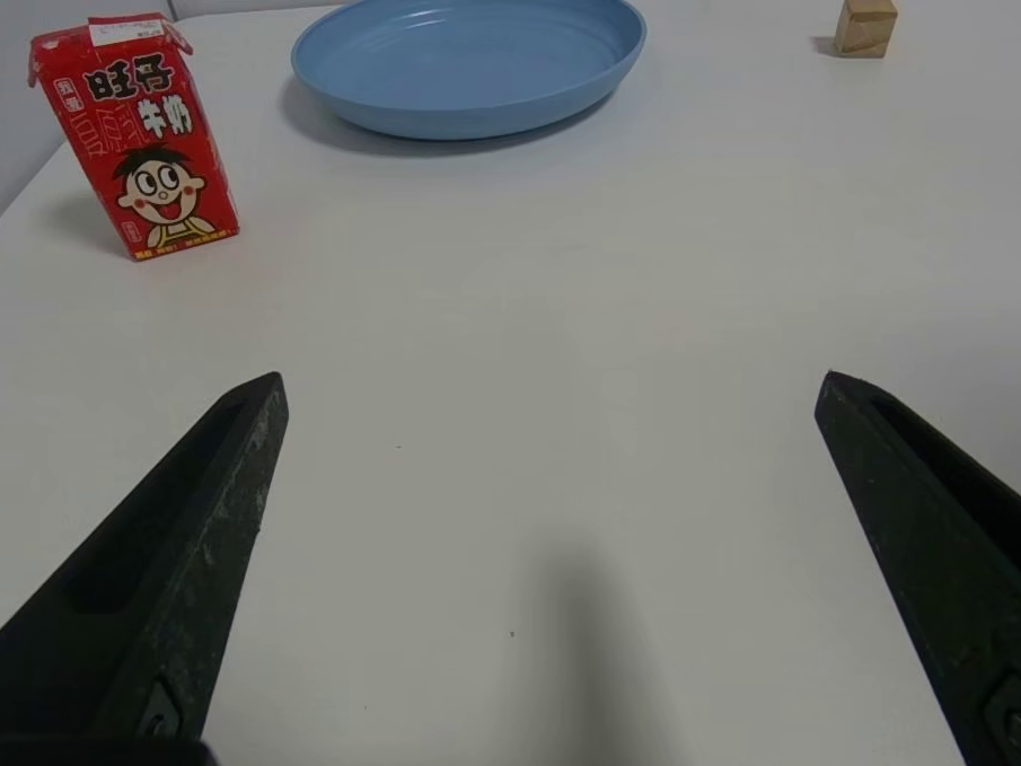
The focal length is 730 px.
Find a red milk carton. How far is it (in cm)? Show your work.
Position in the image: (139, 141)
Edge pixels: (74, 150), (206, 115)
Size in the image = √((206 - 74)² + (150 - 115)²) = 137 px
Actual size ≈ 5.2 cm
Distance from the camera = focal length × actual size / size in the image = 730 × 5.2 / 137 = 27.7 cm
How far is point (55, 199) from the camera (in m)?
0.369
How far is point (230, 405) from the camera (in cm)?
10.9
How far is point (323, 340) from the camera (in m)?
0.275
